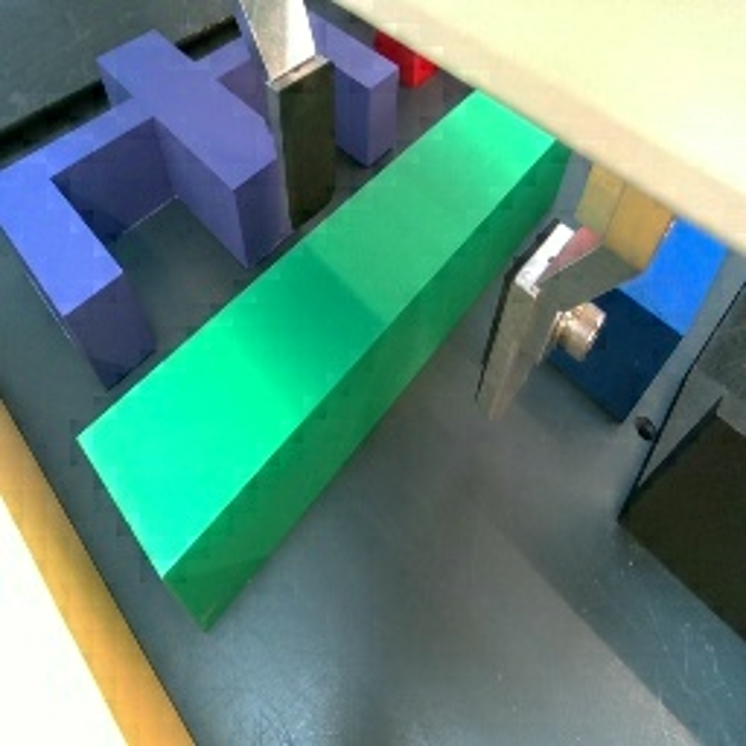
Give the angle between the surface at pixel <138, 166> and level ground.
89°
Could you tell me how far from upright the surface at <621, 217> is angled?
4°
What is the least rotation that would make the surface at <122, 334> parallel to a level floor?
90°
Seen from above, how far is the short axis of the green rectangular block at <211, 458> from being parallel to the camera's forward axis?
48°
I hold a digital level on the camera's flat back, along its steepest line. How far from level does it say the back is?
36°
